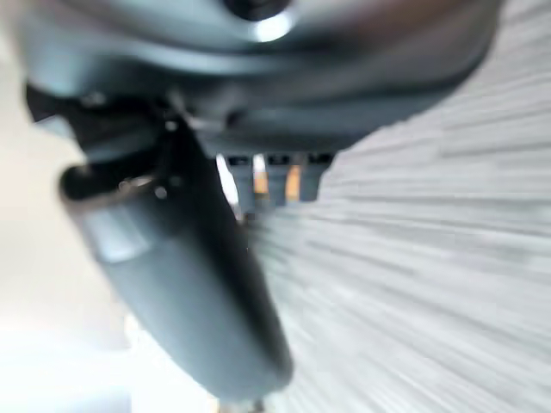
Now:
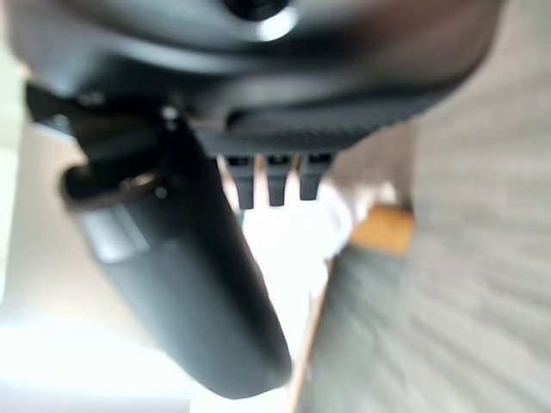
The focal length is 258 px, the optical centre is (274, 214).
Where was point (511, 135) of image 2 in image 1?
hidden
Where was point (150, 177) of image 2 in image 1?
on the gripper
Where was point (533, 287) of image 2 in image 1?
[372, 191]
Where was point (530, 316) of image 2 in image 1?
[373, 210]
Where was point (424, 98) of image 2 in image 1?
on the gripper
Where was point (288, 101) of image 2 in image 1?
on the gripper
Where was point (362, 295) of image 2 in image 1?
[278, 241]
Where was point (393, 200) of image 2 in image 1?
hidden
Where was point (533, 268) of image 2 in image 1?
[371, 178]
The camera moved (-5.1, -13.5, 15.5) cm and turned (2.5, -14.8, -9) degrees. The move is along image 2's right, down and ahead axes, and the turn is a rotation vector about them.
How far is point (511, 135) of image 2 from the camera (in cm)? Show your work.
In image 1: hidden, so can't triangulate
Depth by eye: about 66.7 cm
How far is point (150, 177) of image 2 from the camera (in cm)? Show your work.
In image 1: it moves with the camera, so can't triangulate
Depth by eye: about 6.0 cm
